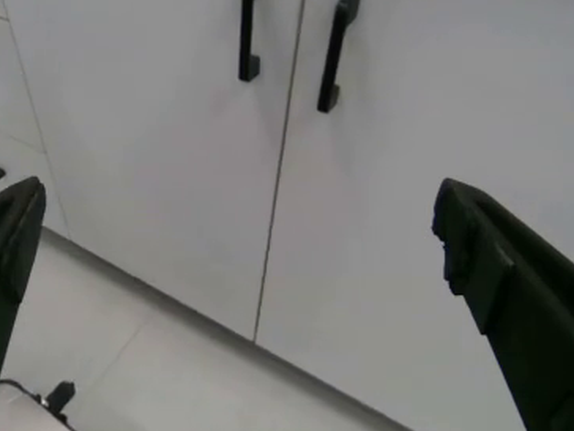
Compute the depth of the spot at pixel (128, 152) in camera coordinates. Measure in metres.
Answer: ~0.650 metres.
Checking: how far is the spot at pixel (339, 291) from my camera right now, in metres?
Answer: ~0.626 metres.
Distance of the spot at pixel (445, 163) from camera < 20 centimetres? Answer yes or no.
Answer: No.
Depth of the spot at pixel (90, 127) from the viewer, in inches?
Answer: ~25.8 inches.
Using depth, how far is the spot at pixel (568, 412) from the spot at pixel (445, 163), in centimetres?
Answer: ~38.4 centimetres.
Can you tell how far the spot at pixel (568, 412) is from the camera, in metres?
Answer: ~0.084 metres.
